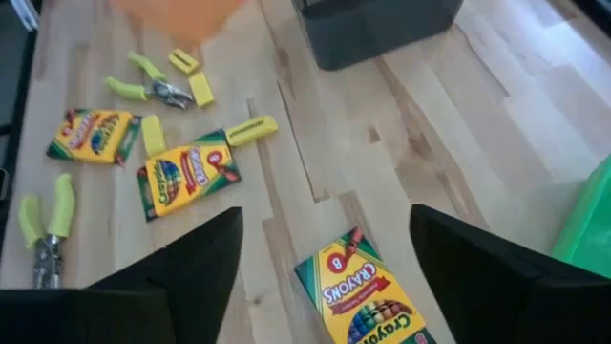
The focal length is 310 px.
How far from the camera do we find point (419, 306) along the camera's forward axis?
0.26 meters

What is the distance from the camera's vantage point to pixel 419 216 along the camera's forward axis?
100mm

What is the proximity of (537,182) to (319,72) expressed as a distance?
10.17 inches

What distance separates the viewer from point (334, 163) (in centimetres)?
33.1

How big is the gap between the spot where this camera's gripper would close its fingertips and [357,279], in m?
0.18

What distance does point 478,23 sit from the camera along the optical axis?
37.3 centimetres

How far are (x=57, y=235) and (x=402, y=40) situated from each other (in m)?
0.45

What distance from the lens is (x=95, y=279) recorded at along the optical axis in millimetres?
321

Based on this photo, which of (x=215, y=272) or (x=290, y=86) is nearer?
(x=215, y=272)

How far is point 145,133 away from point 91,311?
38.1cm

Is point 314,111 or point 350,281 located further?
point 314,111

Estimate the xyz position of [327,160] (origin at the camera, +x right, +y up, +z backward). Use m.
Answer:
(0.026, 0.011, -0.334)

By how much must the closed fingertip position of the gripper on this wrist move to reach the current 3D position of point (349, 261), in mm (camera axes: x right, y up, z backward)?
(30, -63, -169)

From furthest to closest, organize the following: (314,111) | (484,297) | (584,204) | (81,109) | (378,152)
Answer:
(81,109)
(314,111)
(378,152)
(584,204)
(484,297)

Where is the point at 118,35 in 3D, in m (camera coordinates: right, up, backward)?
(-0.287, 0.208, -0.478)

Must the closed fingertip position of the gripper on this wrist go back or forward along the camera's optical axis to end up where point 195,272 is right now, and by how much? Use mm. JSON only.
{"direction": "back", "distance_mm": 41}

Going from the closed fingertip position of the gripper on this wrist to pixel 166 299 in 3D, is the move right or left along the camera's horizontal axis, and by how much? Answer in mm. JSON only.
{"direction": "left", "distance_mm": 36}

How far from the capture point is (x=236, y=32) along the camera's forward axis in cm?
43.7

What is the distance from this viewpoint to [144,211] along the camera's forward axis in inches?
13.53

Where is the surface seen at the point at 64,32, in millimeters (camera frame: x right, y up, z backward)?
(-392, 224, -504)

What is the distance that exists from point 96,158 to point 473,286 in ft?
1.38

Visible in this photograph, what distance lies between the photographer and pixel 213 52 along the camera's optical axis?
42.9 cm

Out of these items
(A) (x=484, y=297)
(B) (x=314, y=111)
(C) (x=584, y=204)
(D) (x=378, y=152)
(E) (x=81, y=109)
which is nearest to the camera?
(A) (x=484, y=297)

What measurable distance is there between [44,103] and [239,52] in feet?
0.96

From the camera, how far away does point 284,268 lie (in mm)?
295
